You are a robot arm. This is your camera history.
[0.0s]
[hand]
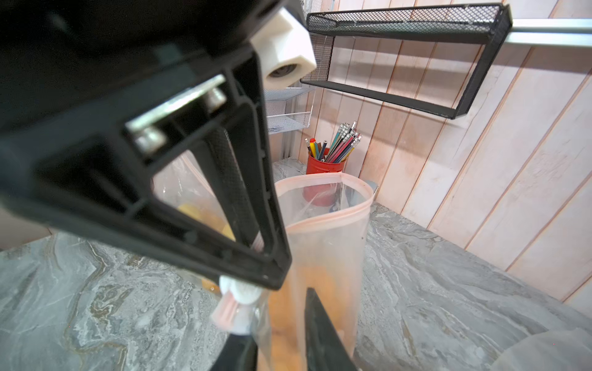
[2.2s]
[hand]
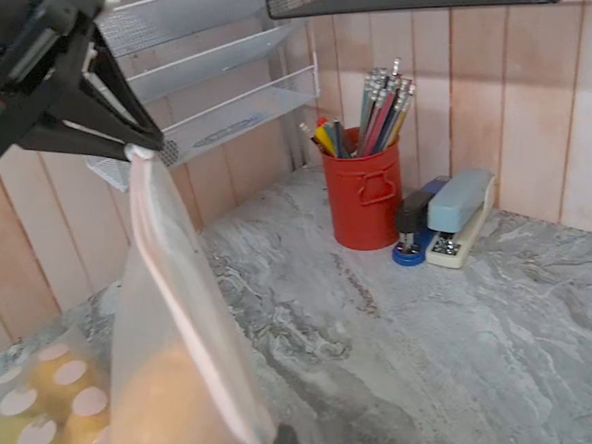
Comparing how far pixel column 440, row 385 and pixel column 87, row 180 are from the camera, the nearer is pixel column 440, row 385.
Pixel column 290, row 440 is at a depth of 93 mm.
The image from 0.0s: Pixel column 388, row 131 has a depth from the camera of 541 mm.
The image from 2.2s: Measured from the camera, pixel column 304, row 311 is 507 mm away.
